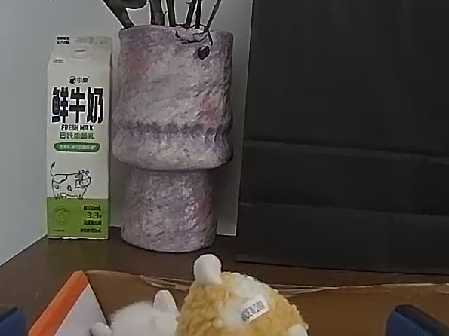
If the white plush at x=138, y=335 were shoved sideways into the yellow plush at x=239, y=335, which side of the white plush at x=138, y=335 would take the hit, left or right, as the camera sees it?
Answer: right
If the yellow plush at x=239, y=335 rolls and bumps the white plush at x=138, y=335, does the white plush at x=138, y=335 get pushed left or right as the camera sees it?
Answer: left
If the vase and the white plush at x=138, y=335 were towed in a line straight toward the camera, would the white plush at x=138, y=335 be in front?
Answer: yes
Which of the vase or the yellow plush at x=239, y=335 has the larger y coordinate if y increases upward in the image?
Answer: the vase
